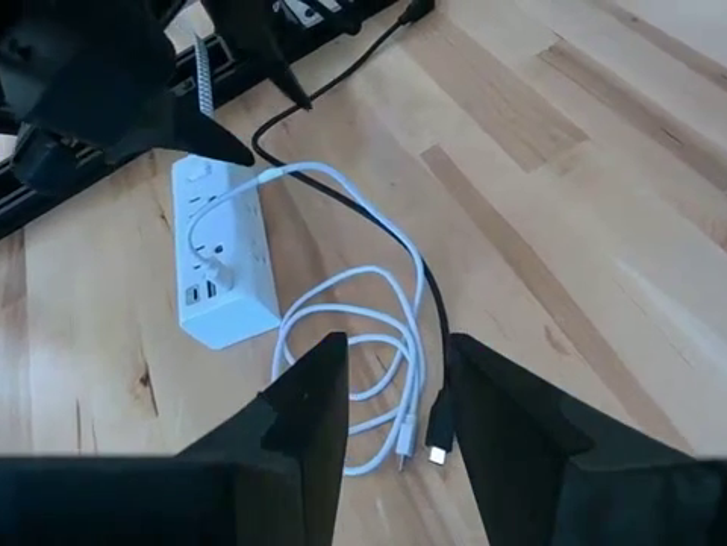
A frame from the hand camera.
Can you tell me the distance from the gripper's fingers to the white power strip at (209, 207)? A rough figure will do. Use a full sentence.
The white power strip at (209, 207) lies roughly 228 mm from the fingertips.
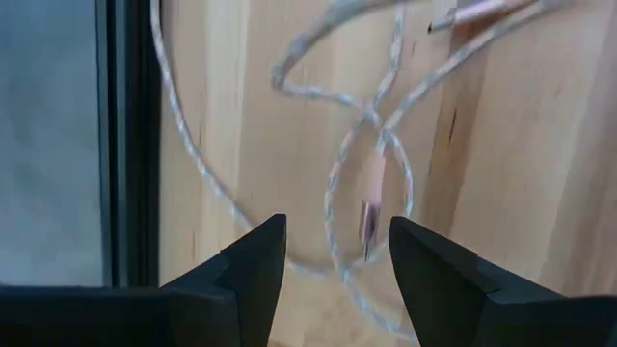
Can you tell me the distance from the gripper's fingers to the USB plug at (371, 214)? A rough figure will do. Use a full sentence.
The USB plug at (371, 214) lies roughly 31 mm from the fingertips.
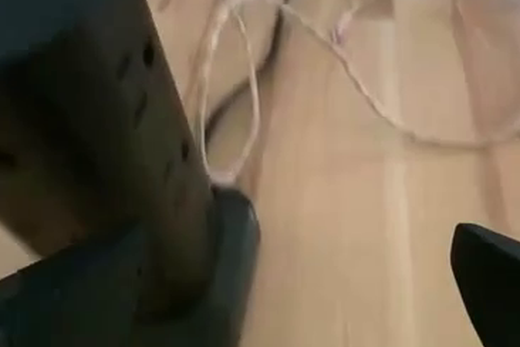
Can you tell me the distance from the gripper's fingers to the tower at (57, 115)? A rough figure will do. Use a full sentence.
The tower at (57, 115) lies roughly 61 mm from the fingertips.
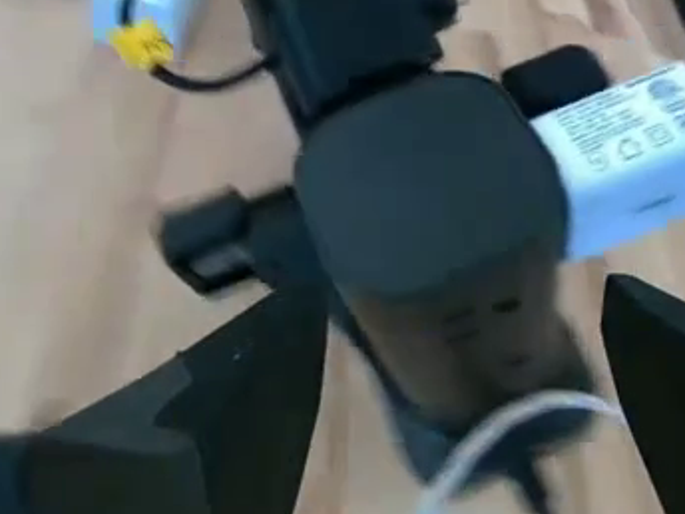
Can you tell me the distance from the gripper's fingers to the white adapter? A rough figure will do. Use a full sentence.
The white adapter lies roughly 66 mm from the fingertips.
